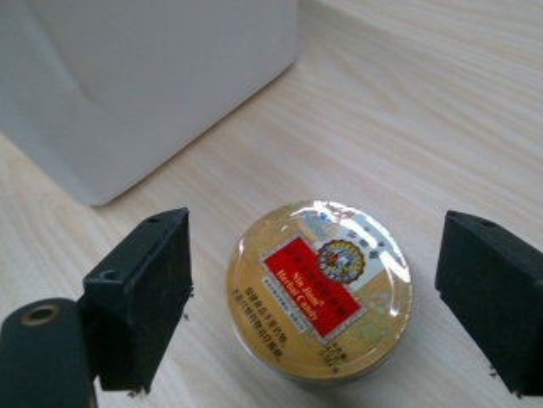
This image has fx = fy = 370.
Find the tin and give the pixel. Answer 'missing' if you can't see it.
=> (318, 283)
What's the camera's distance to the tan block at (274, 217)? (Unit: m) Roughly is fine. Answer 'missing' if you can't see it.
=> missing
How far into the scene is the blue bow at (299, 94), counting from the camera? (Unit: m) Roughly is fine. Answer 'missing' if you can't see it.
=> missing
